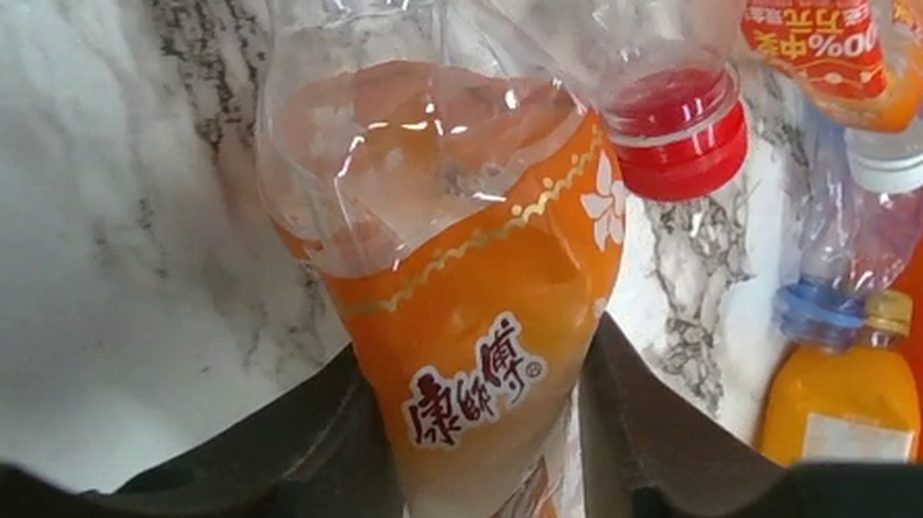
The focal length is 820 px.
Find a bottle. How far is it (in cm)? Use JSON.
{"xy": [838, 406], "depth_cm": 33.2}
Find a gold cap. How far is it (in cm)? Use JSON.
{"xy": [888, 308], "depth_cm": 34.3}
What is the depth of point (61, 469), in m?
0.134
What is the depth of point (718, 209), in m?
0.282
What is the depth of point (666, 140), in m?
0.174
